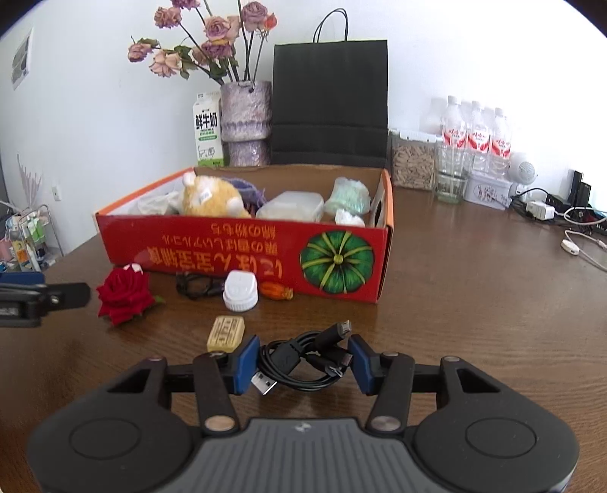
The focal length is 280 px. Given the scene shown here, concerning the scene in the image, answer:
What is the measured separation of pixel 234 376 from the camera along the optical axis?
90mm

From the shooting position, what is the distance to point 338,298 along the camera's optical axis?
24.7 cm

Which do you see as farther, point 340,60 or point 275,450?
point 340,60

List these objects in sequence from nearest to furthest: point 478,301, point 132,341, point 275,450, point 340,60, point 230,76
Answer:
1. point 275,450
2. point 132,341
3. point 478,301
4. point 340,60
5. point 230,76

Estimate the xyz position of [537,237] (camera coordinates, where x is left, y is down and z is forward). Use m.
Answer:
(-0.416, -0.065, 0.373)

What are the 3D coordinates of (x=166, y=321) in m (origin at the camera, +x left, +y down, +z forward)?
(0.120, 0.042, 0.225)

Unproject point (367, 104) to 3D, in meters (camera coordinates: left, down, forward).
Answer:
(-0.129, -0.347, 0.493)

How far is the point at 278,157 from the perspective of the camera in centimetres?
60.7

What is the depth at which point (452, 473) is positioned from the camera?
37 millimetres

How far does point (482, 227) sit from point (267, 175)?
36.6 centimetres

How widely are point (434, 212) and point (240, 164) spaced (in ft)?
1.520

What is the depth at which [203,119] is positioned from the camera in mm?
613

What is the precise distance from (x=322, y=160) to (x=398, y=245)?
0.336 meters

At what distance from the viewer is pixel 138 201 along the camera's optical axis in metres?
0.337

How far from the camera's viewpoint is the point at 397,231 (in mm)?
374

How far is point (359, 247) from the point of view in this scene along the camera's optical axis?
213 millimetres

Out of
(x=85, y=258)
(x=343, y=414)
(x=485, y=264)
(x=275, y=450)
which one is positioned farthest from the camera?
(x=85, y=258)

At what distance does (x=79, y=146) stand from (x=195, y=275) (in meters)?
1.231

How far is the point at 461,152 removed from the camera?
1.606 ft

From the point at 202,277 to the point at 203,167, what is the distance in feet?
0.890

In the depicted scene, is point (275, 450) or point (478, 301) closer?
point (275, 450)

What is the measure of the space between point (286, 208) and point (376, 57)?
40.9 centimetres
